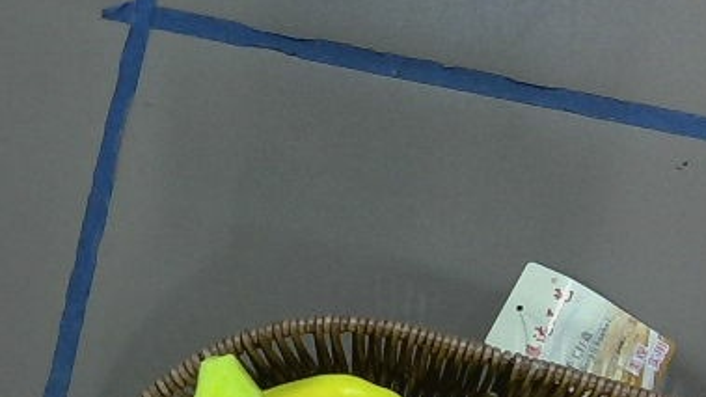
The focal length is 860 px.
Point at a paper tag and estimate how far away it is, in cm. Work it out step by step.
Pixel: (556, 319)
Edge pixels: (508, 301), (665, 369)
Apparent size = sqrt((665 - 508)**2 + (369 - 301)**2) = 171 px
Physical size ~ 7.2 cm
Depth = focal length * physical size / apparent size = 860 * 7.2 / 171 = 36.2 cm
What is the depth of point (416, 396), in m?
0.351
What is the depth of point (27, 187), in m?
0.377
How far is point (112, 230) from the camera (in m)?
0.375
